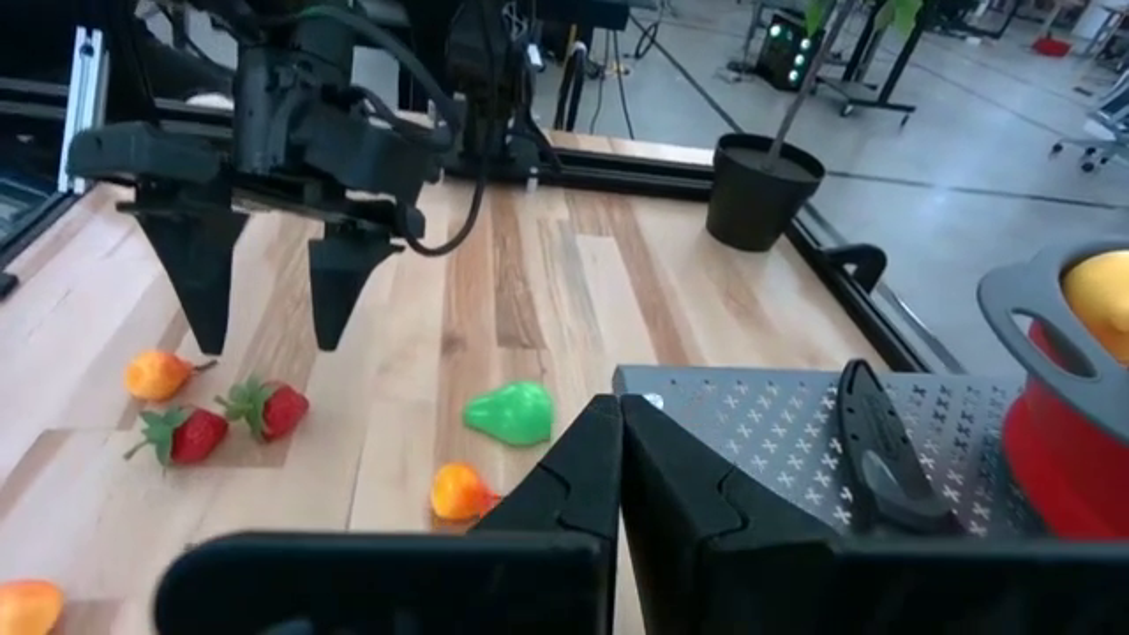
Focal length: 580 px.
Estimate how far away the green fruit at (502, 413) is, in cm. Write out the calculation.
Actual span ≈ 5.9 cm
Edges: (464, 413), (553, 413)
Span in pixels = 553 - 464 = 89 px
Depth = focal length * actual span / span in pixels = 580 * 5.9 / 89 = 38.4 cm
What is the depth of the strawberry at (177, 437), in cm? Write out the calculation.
Actual span ≈ 3.2 cm
Edges: (177, 408), (177, 464)
Span in pixels = 464 - 408 = 56 px
Depth = focal length * actual span / span in pixels = 580 * 3.2 / 56 = 33.1 cm
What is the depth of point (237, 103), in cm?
29.2
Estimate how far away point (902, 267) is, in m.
2.576
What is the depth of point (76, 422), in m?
0.335
